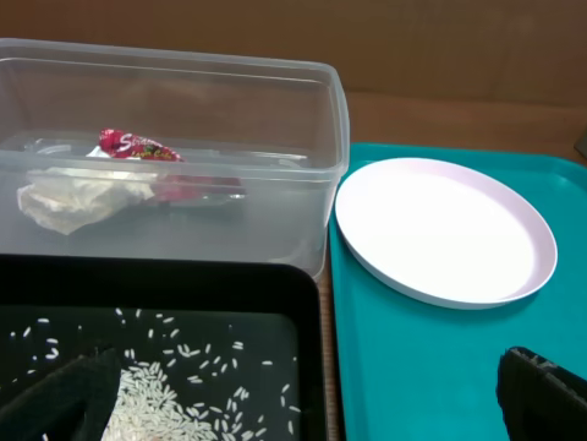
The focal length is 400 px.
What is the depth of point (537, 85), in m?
0.596
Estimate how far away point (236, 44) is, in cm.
55.3
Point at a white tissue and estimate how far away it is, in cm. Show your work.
Position in the image: (71, 197)
Endpoints: (17, 198), (130, 205)
Size in the image = √((130 − 17)² + (205 − 198)²) = 113 px
Real size ≈ 7.4 cm
Depth = focal length × real size / size in the image = 400 × 7.4 / 113 = 26.2 cm
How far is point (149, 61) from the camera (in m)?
0.362
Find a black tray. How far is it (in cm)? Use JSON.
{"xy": [231, 301], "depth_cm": 26.9}
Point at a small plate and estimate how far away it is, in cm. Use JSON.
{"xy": [446, 234], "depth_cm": 35.1}
